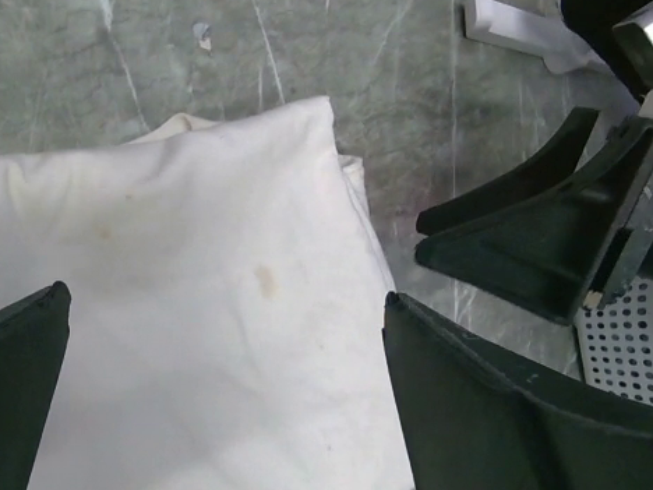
(1) Estimate the straight-line distance from the gripper tips to the cloth at (222, 432).
Solution: ~13.5 centimetres
